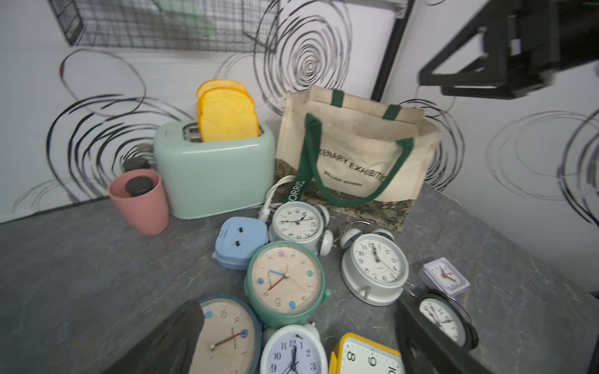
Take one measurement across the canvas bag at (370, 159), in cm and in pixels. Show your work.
True size ≈ 31.1 cm
Edges: (279, 134), (425, 174)
Apparent size = √((425 - 279)² + (174 - 134)²) = 151 px
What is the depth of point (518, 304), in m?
0.40
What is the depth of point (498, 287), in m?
0.42
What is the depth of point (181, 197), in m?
0.40
